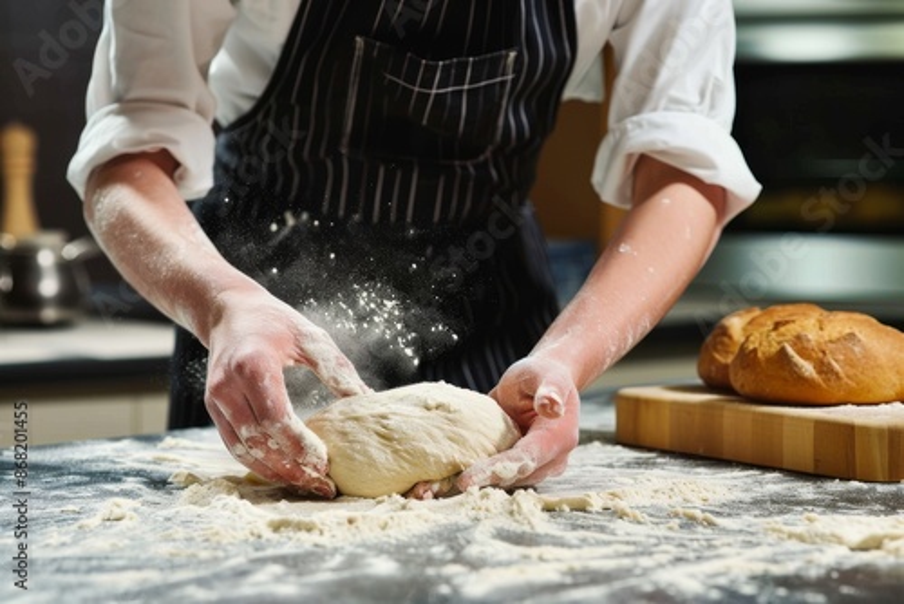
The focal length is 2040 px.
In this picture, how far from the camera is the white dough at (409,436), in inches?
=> Maybe 67.3 in.
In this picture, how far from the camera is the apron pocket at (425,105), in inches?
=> Maybe 79.9 in.
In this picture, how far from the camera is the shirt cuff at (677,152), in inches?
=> Maybe 77.9 in.
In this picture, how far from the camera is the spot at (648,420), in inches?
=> Maybe 76.3 in.
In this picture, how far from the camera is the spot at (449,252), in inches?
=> Maybe 81.5 in.
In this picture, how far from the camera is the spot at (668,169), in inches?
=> Maybe 78.9 in.
